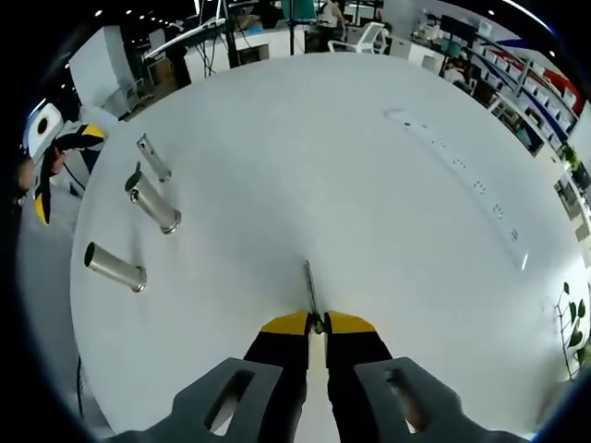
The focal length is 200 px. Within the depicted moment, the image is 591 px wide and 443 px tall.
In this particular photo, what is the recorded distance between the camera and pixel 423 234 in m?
0.15

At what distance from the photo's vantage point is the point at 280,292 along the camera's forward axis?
0.13 m

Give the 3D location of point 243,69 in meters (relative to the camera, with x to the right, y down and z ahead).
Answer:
(-0.173, -0.417, 0.379)

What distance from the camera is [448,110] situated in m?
0.29

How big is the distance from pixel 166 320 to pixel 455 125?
503 millimetres

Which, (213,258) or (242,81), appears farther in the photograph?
(242,81)

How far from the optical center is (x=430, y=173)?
0.19 meters

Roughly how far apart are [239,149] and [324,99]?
166 mm

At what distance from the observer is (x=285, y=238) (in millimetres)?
149

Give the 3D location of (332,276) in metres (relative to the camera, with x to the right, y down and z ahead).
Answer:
(0.018, 0.037, 0.135)

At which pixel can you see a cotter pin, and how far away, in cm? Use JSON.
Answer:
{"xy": [311, 281], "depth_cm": 13.2}

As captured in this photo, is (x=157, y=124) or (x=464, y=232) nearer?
(x=464, y=232)

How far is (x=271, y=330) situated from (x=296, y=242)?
76 millimetres

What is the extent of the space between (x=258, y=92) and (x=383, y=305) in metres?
0.36

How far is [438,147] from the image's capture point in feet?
0.70

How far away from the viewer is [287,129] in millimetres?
218

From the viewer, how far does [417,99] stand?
29.8cm

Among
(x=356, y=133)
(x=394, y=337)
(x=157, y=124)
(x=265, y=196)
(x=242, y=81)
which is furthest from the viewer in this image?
(x=242, y=81)
